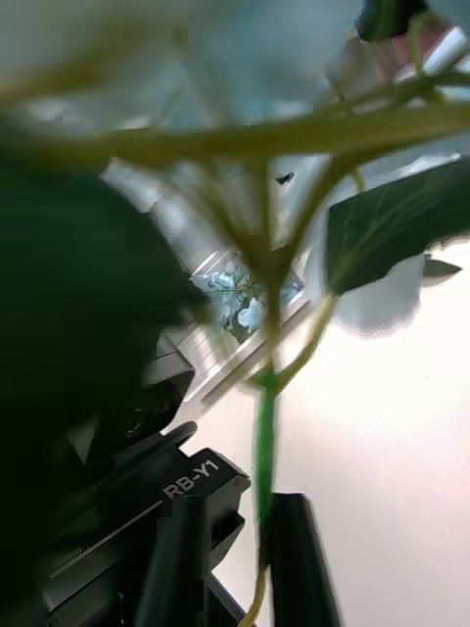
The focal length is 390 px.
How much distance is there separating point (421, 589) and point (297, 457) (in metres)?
0.214

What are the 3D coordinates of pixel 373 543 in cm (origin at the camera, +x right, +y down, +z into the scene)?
(15.6, 24.9, 41.5)

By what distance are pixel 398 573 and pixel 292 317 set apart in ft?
1.471

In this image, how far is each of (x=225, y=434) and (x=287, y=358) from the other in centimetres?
17.4

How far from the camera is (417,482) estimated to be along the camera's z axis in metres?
0.422

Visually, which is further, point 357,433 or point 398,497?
point 357,433

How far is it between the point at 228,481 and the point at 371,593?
0.335 m

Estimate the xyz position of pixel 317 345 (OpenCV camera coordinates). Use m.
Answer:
(0.150, 0.052, 0.660)

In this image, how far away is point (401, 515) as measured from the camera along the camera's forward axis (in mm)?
413

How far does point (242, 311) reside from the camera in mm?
767

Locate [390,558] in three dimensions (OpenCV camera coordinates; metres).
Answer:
(0.166, 0.254, 0.395)

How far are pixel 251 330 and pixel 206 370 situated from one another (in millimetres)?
138

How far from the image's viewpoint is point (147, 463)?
0.559ft

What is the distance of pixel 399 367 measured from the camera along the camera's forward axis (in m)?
0.526

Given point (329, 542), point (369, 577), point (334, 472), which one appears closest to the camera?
point (369, 577)

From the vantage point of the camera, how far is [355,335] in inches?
24.29

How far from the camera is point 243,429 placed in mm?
657

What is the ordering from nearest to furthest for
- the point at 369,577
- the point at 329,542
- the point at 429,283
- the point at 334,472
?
the point at 369,577
the point at 329,542
the point at 334,472
the point at 429,283

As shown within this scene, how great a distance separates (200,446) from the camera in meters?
0.706

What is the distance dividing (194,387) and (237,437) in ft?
0.590

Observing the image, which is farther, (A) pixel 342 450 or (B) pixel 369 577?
(A) pixel 342 450

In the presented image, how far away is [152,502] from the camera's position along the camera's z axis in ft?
0.501

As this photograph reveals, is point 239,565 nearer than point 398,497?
No
